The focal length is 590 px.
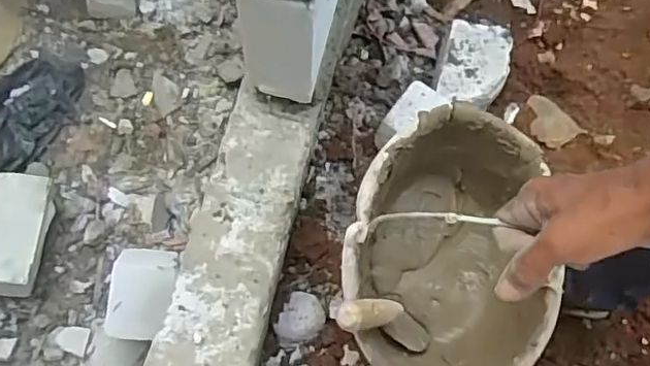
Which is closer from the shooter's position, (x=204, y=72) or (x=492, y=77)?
(x=492, y=77)

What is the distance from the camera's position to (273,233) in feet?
2.79

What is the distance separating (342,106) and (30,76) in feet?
2.23

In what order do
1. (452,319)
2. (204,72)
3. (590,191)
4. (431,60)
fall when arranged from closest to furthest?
(590,191) < (452,319) < (431,60) < (204,72)

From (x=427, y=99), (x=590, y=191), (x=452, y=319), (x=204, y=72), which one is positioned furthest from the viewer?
(x=204, y=72)

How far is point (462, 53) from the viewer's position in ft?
3.56

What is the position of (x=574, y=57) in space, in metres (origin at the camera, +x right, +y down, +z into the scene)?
(0.525, -0.265, 1.232)

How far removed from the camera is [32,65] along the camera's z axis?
4.220ft

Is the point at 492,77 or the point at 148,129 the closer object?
the point at 492,77

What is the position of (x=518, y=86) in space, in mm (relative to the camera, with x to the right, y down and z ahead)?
(384, -192, 1161)

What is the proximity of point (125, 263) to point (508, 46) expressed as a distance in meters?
0.78

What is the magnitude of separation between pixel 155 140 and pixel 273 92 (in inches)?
18.17

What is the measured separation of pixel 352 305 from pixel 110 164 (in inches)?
31.34

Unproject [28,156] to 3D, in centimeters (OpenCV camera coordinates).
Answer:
(-59.0, -5.3, 119.6)

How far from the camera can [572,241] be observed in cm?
38.2

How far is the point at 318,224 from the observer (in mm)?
1018

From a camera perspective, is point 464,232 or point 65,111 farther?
point 65,111

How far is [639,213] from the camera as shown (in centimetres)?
36.9

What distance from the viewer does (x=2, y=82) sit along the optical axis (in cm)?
126.0

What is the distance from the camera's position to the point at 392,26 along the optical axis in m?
1.25

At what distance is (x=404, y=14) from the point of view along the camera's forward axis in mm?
1264

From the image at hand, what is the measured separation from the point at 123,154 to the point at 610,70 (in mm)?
1022

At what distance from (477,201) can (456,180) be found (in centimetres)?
4.2
